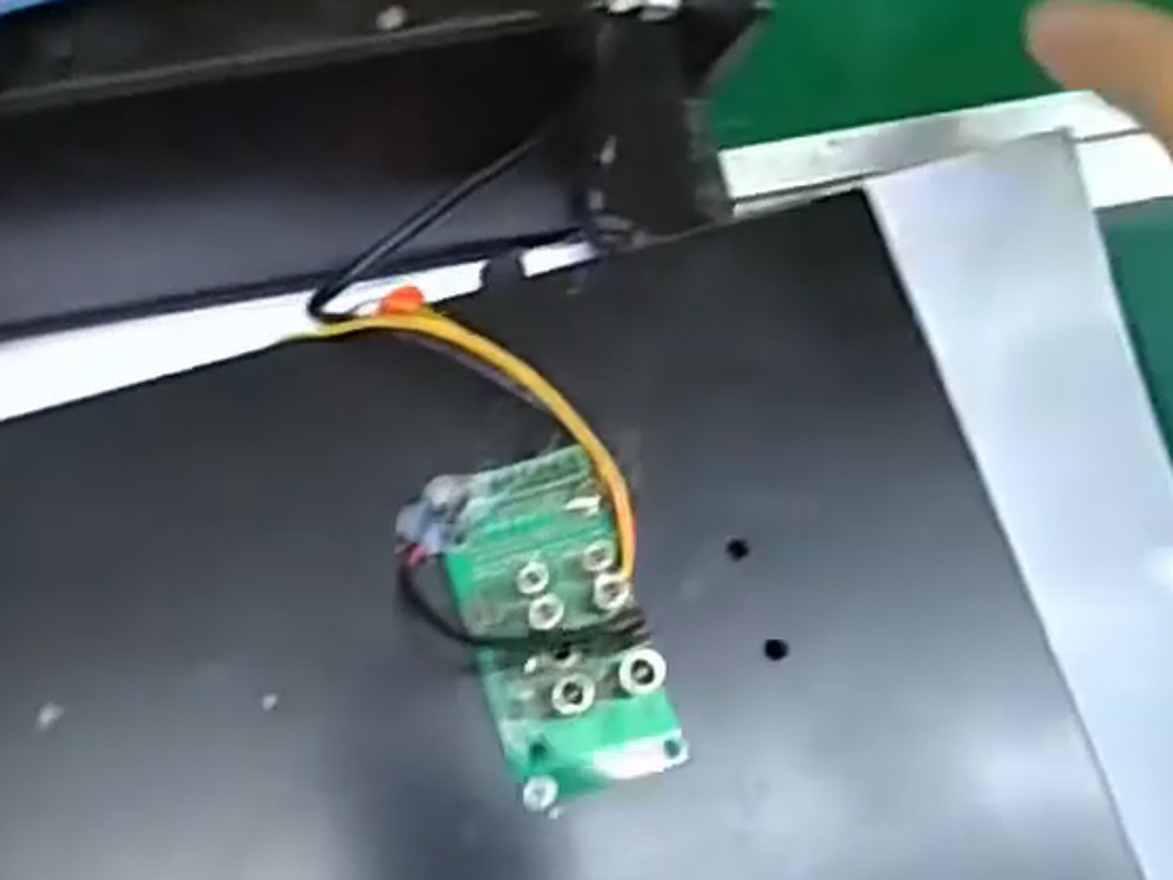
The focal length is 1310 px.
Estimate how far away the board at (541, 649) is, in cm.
30.0
